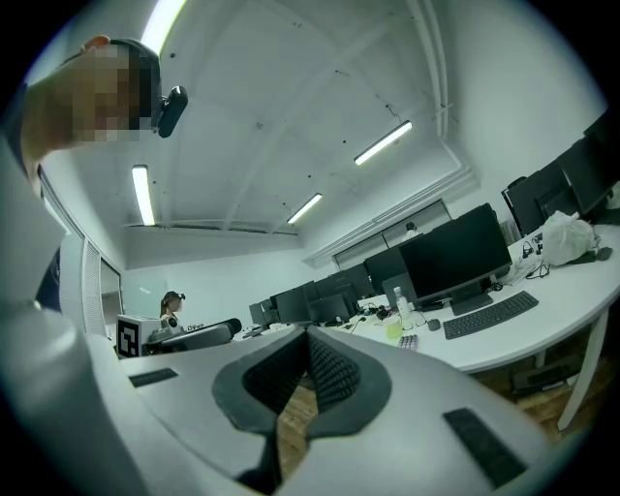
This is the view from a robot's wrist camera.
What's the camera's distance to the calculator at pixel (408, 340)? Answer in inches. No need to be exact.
Depth: 20 inches.
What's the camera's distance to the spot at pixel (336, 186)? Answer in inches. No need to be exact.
Depth: 146 inches.
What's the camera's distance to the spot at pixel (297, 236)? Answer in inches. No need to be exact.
Depth: 218 inches.
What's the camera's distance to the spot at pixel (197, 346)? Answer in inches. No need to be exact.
Depth: 5 inches.
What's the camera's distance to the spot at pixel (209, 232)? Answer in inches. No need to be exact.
Depth: 134 inches.
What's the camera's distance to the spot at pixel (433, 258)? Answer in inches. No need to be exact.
Depth: 24 inches.
